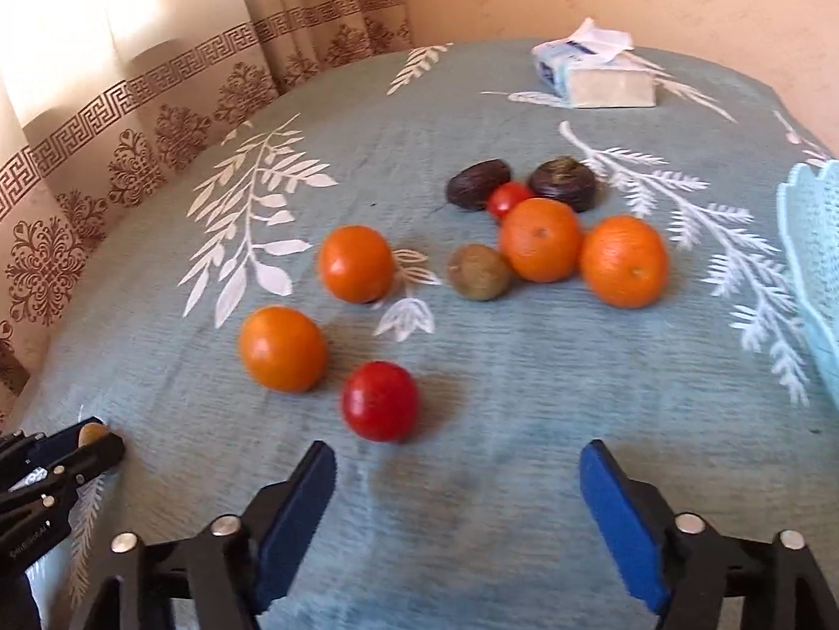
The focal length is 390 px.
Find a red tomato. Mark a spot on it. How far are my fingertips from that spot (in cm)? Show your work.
Where the fingertips would meet: pixel (457, 453), depth ≈ 12.9 cm
Red tomato: pixel (381, 401), depth ≈ 12.8 cm
Ahead = object depth - fingertip depth = 12.8 - 12.9 = -0.1 cm
Right of the fingertips ≈ -2.5 cm
Down from the fingertips ≈ -1.8 cm
Distance = sqrt(ahead^2 + right^2 + down^2) = sqrt((-0.1)^2 + (-2.5)^2 + (-1.8)^2) = 3.1 cm
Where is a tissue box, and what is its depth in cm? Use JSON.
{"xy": [592, 74], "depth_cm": 27.3}
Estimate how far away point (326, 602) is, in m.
0.104
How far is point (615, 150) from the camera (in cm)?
24.5
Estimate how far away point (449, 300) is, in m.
0.182
